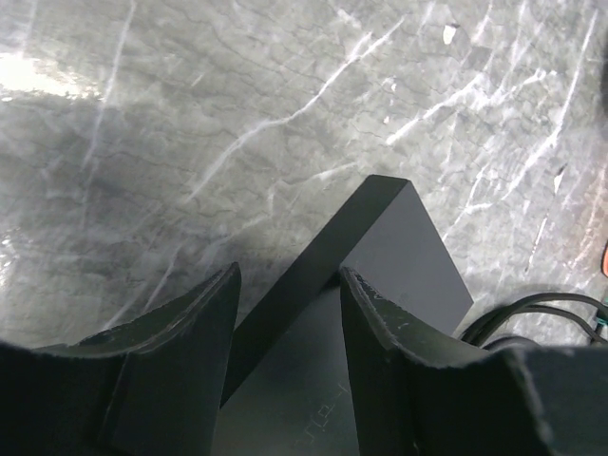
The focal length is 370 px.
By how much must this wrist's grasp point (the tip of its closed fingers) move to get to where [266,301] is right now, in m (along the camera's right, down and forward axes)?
(-0.010, 0.013, 0.012)

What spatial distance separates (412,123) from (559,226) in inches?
8.27

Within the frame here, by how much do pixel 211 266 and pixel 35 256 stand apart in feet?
0.189

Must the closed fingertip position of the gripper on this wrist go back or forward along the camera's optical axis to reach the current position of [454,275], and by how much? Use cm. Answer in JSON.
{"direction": "forward", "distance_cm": 5.1}

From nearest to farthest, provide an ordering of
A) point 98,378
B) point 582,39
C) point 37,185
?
1. point 98,378
2. point 37,185
3. point 582,39

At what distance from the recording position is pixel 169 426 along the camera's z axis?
0.254ft

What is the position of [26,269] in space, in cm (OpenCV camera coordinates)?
(-8.6, 1.2, 11.4)

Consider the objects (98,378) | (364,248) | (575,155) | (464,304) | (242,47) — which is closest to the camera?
(98,378)

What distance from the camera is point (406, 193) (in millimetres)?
165

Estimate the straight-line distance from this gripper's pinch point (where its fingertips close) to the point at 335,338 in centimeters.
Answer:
4.0

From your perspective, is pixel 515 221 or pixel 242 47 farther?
pixel 515 221

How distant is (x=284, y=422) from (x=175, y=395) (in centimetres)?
9.4

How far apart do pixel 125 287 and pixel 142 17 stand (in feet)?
0.294

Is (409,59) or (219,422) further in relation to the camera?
(409,59)

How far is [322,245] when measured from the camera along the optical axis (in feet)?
0.546

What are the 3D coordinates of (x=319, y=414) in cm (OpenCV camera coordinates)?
(0.8, 8.5, 17.1)

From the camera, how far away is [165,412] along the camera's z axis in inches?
2.94

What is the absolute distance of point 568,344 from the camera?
39.1cm

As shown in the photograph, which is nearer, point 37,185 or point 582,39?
point 37,185

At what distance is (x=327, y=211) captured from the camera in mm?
173

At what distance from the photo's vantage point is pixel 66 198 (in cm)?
11.6

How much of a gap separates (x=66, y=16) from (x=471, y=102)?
0.199m

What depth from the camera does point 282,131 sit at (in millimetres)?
152

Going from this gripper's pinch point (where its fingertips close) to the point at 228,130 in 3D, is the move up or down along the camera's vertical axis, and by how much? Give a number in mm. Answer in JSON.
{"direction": "up", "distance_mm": 55}

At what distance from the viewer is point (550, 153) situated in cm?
28.0

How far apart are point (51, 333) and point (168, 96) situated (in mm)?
88

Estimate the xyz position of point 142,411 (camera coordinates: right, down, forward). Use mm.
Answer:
(-28, 32, 64)
